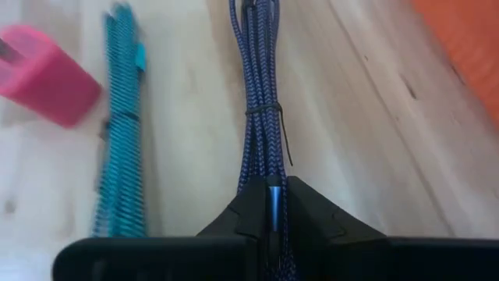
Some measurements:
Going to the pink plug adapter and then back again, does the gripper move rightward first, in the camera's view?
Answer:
no
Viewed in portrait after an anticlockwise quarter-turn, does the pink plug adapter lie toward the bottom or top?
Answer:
bottom
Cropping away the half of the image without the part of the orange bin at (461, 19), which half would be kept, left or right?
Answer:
right
